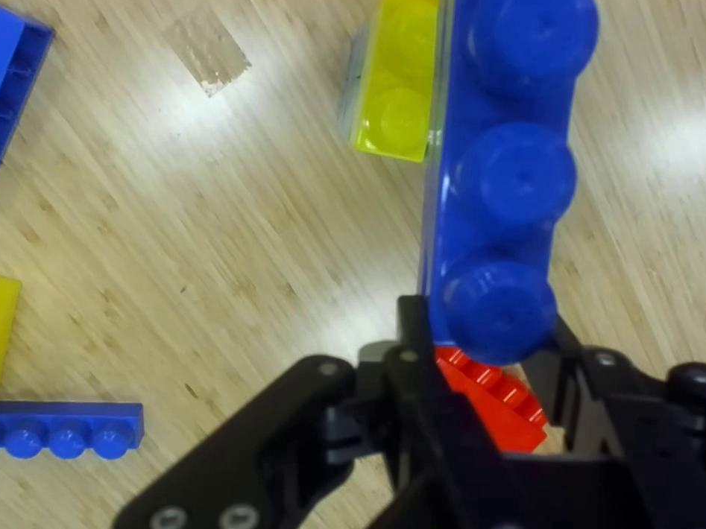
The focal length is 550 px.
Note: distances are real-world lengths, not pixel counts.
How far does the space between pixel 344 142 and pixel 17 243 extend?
0.822 ft

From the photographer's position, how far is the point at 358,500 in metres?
0.514

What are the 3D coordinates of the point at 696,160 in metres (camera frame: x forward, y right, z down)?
(0.423, 0.274, -0.083)

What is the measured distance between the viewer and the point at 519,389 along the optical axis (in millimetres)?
451

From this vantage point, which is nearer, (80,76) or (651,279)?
(80,76)

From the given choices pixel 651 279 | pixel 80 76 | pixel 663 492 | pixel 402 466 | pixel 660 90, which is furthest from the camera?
pixel 651 279

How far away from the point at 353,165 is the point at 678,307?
31.0cm

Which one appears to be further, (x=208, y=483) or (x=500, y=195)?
(x=500, y=195)

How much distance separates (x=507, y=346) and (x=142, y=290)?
356 millimetres

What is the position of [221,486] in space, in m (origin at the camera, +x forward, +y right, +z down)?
(0.086, -0.020, 0.034)

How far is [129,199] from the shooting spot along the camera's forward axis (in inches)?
16.06

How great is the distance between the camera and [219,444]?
9.5 cm

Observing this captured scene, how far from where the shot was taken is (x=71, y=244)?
417 mm

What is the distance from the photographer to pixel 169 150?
0.398 m

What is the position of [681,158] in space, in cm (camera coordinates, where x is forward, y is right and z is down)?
(42.2, 26.1, -8.4)

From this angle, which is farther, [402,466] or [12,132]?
[12,132]

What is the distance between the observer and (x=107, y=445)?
1.416ft

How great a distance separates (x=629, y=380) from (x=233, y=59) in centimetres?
34.3

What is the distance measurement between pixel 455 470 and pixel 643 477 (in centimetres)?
2.8

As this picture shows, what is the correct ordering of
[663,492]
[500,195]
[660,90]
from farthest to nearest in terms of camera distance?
[660,90] > [500,195] > [663,492]

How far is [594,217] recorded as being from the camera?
433 millimetres

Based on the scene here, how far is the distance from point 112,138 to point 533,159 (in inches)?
13.64

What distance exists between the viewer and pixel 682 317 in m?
0.468
